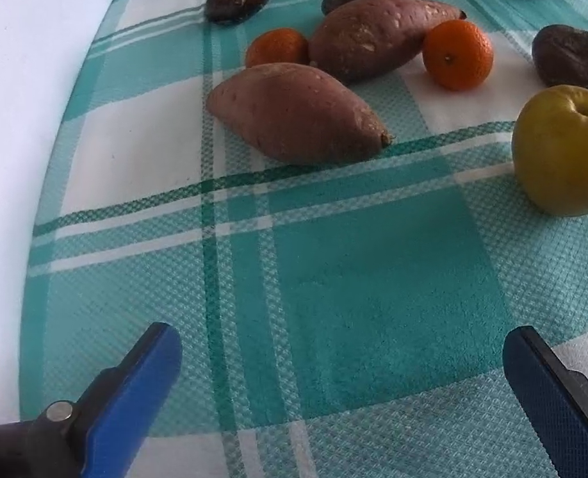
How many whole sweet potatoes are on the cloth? There are two sweet potatoes.
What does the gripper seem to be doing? Possibly getting ready to pick up produce.
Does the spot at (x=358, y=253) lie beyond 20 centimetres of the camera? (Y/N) N
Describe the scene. A teal and white checked cloth is spread out with produce along its far side, including reddish-brown sweet potatoes, small orange citrus fruits, a yellow-green apple and some dark items. The two jaws of a gripper show at the bottom corners, with nothing held between them.
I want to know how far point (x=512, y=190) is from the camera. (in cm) 13.8 centimetres
